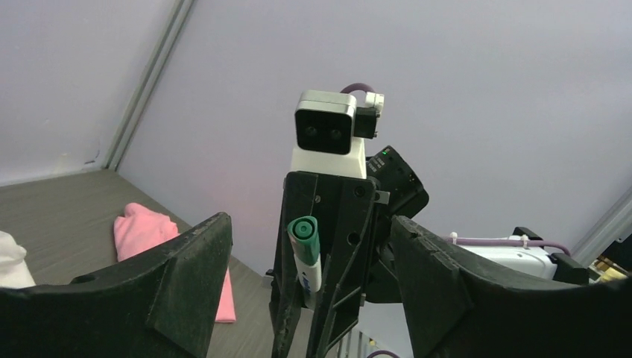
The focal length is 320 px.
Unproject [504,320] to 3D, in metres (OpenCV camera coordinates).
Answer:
(0.036, 0.026, 0.060)

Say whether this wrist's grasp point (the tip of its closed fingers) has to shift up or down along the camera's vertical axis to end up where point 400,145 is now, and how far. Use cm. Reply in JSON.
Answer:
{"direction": "up", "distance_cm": 9.6}

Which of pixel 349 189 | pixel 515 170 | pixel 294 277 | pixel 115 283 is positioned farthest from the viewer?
pixel 515 170

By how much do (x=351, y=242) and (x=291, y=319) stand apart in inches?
2.46

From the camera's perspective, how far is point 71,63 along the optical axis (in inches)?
23.09

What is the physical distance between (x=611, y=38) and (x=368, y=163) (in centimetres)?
61.8

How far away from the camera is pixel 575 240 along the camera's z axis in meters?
0.663

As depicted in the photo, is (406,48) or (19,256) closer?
(19,256)

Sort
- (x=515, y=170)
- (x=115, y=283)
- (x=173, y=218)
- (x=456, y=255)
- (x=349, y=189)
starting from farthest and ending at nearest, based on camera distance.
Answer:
(x=173, y=218)
(x=515, y=170)
(x=349, y=189)
(x=456, y=255)
(x=115, y=283)

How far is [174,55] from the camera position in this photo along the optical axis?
0.761m

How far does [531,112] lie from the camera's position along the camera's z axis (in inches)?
25.07

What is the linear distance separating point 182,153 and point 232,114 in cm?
16.7

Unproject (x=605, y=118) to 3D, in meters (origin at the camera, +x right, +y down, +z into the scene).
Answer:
(0.559, -0.121, 0.614)

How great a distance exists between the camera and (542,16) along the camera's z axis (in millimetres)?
604

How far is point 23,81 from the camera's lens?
530 mm

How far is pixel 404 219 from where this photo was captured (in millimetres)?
134

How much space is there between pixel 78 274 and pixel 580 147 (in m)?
0.937

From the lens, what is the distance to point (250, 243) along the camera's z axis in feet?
2.605

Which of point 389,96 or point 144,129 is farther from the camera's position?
point 144,129

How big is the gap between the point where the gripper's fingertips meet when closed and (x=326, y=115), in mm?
99

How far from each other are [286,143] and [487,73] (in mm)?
444

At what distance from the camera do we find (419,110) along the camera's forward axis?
0.678m

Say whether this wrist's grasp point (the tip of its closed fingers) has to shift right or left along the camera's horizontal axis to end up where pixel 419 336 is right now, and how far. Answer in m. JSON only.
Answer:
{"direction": "right", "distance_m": 0.038}

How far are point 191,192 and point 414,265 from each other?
30.57 inches

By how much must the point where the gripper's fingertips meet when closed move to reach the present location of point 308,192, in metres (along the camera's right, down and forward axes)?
(-0.003, -0.010, 0.074)

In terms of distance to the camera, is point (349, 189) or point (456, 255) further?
point (349, 189)

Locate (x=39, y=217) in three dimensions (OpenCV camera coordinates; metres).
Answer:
(-0.486, 0.064, 0.560)
